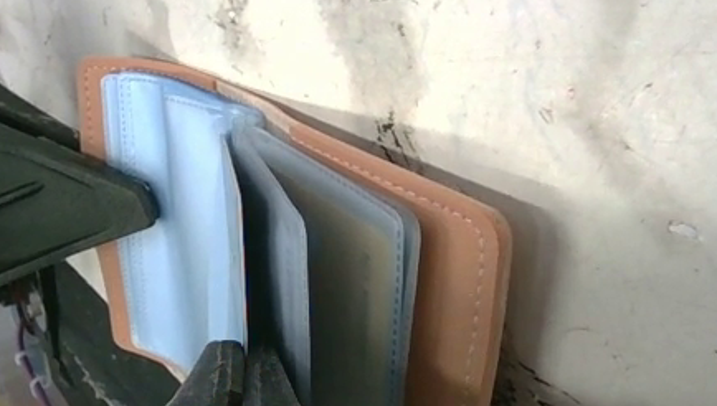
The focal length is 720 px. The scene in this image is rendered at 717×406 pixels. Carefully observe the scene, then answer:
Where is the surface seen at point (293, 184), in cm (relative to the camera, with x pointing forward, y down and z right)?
(15.3, -0.4, -1.4)

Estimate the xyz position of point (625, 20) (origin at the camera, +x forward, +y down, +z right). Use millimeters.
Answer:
(98, -23, 33)

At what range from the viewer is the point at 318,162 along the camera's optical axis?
149 millimetres

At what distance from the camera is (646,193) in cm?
10.1

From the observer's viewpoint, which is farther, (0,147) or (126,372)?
(126,372)

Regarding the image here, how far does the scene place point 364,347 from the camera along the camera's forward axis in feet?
0.467

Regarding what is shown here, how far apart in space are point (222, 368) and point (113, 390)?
25.6 centimetres

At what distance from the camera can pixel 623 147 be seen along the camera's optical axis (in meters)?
0.102

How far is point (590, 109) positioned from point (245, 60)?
93 millimetres

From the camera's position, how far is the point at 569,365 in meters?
0.118

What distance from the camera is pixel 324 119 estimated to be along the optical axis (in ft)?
0.503

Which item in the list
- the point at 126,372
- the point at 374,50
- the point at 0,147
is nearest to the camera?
the point at 374,50

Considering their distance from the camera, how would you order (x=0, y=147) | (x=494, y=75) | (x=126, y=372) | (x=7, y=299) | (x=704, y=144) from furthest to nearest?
(x=7, y=299) > (x=126, y=372) > (x=0, y=147) > (x=494, y=75) > (x=704, y=144)

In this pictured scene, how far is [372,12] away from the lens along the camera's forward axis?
0.442 ft

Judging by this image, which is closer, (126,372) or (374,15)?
(374,15)

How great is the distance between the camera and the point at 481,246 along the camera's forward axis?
0.388 feet

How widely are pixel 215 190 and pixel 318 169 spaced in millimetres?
45

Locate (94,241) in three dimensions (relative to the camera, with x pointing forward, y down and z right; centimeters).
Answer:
(21.0, 1.2, -8.0)

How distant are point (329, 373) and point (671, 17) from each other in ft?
0.315

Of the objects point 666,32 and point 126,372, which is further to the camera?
point 126,372

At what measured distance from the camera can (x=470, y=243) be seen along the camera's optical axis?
0.393 feet

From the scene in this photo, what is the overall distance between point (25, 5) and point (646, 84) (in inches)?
11.12
